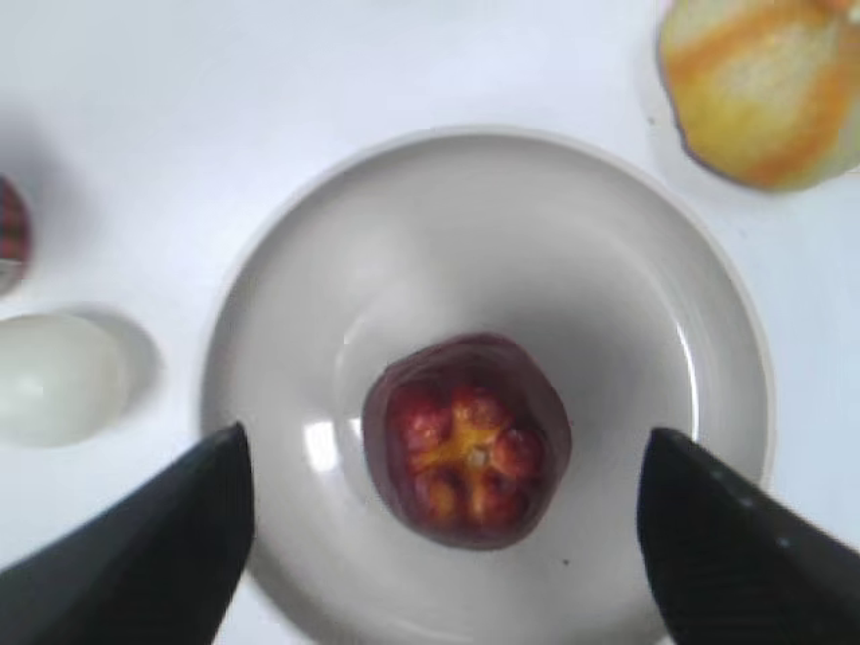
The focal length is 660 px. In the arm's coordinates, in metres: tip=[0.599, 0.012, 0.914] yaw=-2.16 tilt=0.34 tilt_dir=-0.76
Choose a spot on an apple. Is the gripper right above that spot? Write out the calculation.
Apple: at (466, 458)
Where the gripper would land: (428, 413)
Offset right in the picture: about 0.011 m
Offset up in the picture: about -0.011 m
Picture right, in the arm's axes = (cos(yaw), sin(yaw)) = (cos(-2.16), sin(-2.16)) = (-0.556, -0.831)
Picture up, in the arm's axes = (-sin(yaw), cos(yaw)) = (0.831, -0.556)
Move = offset right * picture right + offset up * picture up = 0.011 * (-0.556, -0.831) + (-0.011) * (0.831, -0.556) = (-0.015, -0.003) m
Goal = tip + move = (0.599, 0.012) + (-0.015, -0.003) = (0.584, 0.009) m
Distance to move = sqrt((-0.015)^2 + (-0.003)^2) = 0.015 m
Lined up (within 0.02 m)? 0.015 < 0.02, so yes
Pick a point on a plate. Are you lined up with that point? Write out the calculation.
Plate: at (699, 309)
Where the gripper would land: (428, 413)
Offset right in the picture: about 0.112 m
Offset up in the picture: about 0.028 m
Picture right, in the arm's axes = (cos(yaw), sin(yaw)) = (cos(-2.16), sin(-2.16)) = (-0.556, -0.831)
Picture up, in the arm's axes = (-sin(yaw), cos(yaw)) = (0.831, -0.556)
Move = offset right * picture right + offset up * picture up = 0.112 * (-0.556, -0.831) + 0.028 * (0.831, -0.556) = (-0.039, -0.109) m
Goal = tip + move = (0.599, 0.012) + (-0.039, -0.109) = (0.560, -0.097) m
Distance to move = sqrt((-0.039)^2 + (-0.109)^2) = 0.116 m
Lined up (within 0.02 m)? 0.116 >= 0.02, so no
